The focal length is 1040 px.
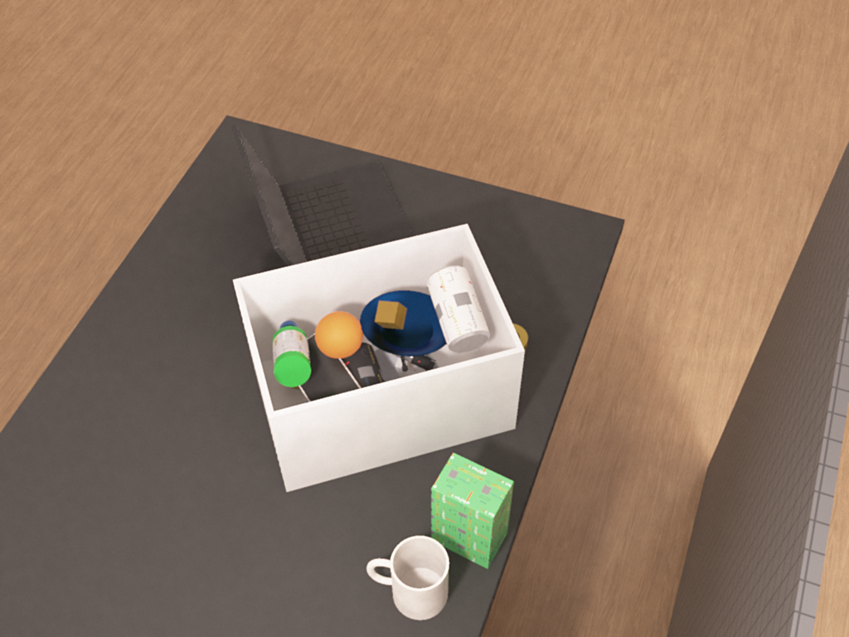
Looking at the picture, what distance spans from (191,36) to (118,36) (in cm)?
24.8

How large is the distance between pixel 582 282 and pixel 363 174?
48.0cm

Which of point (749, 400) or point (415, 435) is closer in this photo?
point (415, 435)

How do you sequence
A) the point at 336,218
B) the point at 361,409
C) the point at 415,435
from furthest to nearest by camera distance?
the point at 336,218, the point at 415,435, the point at 361,409

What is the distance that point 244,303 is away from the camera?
1.574 meters

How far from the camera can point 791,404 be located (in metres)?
1.444

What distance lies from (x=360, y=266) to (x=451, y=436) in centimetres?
30.6

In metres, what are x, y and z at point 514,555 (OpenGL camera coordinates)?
(0.207, -0.545, -2.401)

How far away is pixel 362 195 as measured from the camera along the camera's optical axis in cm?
199.2

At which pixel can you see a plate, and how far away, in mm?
[414,329], 1641 mm

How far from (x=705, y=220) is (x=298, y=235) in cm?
151.5

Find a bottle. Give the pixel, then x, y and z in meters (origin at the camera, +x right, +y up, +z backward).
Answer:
[291,355], at (-0.198, -0.055, -1.553)

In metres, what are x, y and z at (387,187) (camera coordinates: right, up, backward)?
(-0.071, 0.251, -2.004)

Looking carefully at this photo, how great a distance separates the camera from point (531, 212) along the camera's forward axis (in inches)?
77.90

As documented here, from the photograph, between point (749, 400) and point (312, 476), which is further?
point (749, 400)

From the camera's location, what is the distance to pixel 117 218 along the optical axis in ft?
9.967

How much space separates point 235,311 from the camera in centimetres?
184.2

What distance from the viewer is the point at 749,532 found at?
58.24 inches

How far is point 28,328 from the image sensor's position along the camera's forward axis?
2802 mm
